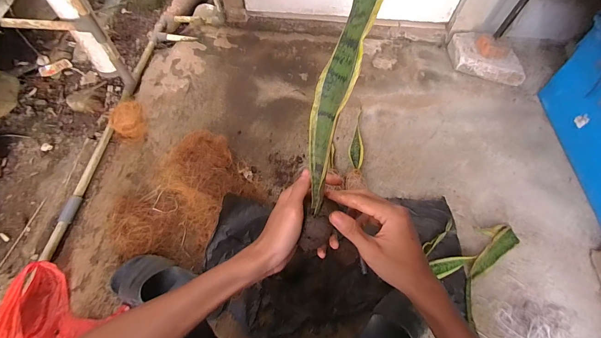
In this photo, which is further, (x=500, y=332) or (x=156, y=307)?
(x=500, y=332)

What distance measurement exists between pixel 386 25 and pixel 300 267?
1.008 meters

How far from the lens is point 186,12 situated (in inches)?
53.67

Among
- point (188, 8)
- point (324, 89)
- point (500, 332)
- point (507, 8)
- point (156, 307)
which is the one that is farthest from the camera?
point (188, 8)

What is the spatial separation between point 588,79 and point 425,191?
59.1cm

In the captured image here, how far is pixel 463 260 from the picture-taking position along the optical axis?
0.764 metres

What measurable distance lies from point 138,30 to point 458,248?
4.571ft

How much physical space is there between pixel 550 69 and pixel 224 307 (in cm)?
140.6

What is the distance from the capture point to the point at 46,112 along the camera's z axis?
1008 mm

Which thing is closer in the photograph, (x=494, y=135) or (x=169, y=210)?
(x=169, y=210)

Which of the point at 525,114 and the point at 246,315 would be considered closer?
the point at 246,315

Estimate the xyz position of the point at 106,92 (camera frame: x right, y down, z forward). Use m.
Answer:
(-0.661, -0.260, 1.019)

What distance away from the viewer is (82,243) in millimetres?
785

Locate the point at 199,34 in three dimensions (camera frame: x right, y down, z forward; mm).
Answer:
(-402, -540, 1182)

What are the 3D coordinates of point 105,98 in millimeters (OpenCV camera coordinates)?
(-654, -237, 1007)

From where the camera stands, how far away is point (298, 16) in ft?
3.799

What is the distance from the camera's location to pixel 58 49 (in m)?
1.126

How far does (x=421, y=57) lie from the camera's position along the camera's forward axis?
1.161m

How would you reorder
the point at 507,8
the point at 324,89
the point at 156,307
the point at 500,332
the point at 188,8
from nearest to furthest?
the point at 324,89 → the point at 156,307 → the point at 500,332 → the point at 507,8 → the point at 188,8

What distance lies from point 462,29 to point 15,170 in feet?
5.196

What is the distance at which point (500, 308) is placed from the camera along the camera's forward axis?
710 mm

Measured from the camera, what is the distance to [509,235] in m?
0.797

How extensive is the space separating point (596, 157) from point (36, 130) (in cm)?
172.6
